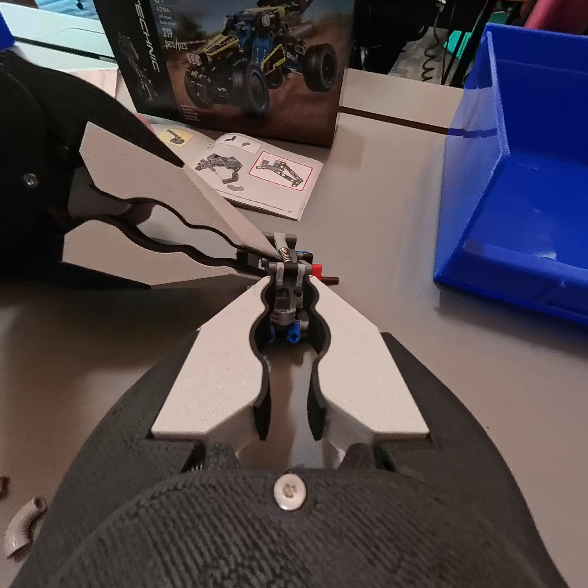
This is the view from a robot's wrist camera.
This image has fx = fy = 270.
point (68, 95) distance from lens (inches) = 4
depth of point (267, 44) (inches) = 11
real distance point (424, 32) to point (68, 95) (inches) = 85
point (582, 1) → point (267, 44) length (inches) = 13
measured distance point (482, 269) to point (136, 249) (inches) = 8
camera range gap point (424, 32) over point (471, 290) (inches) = 53
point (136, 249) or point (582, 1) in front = point (136, 249)
